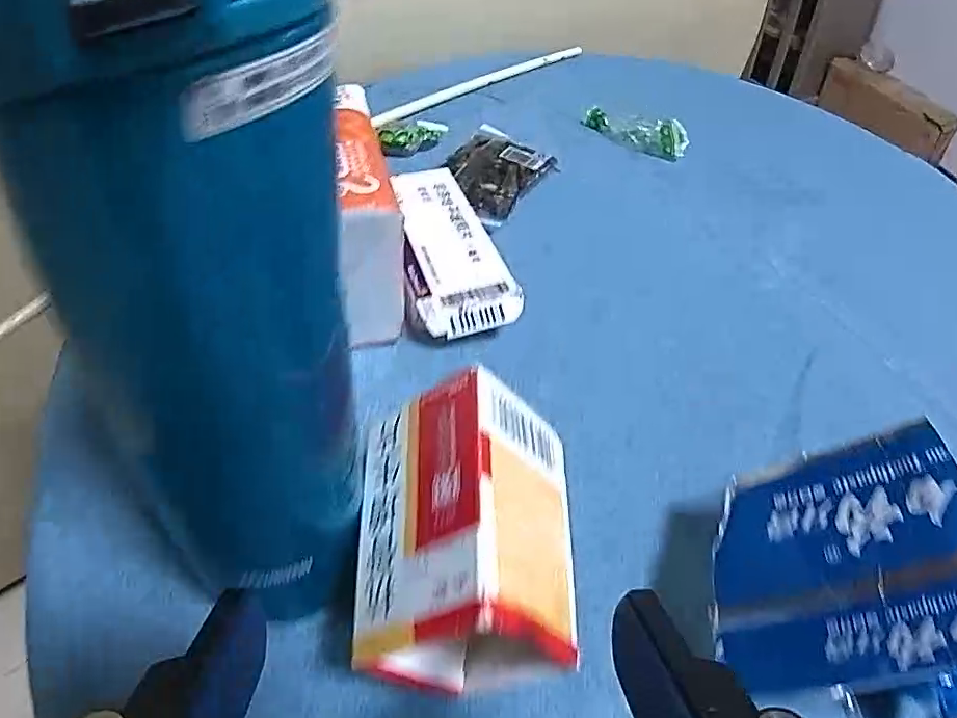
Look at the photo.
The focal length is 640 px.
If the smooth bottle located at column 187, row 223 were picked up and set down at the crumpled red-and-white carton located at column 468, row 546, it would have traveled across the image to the right.
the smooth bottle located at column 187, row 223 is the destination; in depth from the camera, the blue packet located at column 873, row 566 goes closer
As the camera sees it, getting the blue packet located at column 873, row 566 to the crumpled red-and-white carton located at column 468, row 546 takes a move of 117mm to the left, 11mm up and 2mm forward.
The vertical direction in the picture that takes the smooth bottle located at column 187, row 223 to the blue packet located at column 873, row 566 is down.
